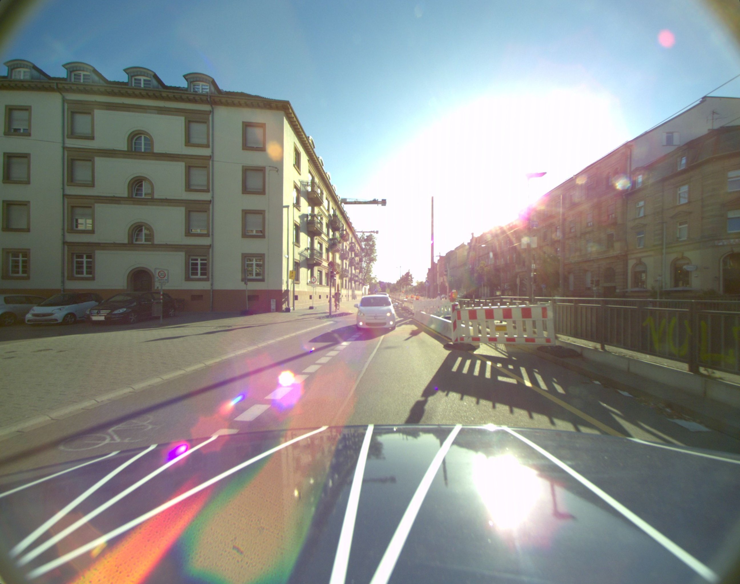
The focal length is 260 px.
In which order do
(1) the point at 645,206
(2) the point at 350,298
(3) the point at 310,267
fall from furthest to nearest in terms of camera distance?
1. (2) the point at 350,298
2. (1) the point at 645,206
3. (3) the point at 310,267

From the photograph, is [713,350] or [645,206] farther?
[645,206]

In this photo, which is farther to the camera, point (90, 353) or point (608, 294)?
point (608, 294)

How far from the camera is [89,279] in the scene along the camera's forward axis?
17.5 meters

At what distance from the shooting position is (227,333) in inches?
420

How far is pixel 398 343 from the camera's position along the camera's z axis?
884 centimetres

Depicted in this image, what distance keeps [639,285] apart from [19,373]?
151 feet

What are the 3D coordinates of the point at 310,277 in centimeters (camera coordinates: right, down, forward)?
(-615, -181, 2617)

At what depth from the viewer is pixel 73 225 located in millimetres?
17577

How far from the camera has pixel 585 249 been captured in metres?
37.1

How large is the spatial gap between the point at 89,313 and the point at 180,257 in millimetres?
6925

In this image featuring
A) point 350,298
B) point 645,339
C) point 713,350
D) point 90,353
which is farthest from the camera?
point 350,298

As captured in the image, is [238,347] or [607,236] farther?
[607,236]

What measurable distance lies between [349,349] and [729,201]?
1386 inches

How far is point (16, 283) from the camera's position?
56.2ft

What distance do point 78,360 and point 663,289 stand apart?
4163 cm

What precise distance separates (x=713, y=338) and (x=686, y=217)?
112ft

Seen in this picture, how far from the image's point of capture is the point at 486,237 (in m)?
79.6

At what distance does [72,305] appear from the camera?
1253cm

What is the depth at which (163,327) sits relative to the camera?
12.4 metres

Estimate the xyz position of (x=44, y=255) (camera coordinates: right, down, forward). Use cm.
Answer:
(-2176, -261, 1730)

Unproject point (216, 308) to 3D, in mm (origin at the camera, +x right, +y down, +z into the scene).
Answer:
(-11013, 958, 18426)

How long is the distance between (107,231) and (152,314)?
880 cm
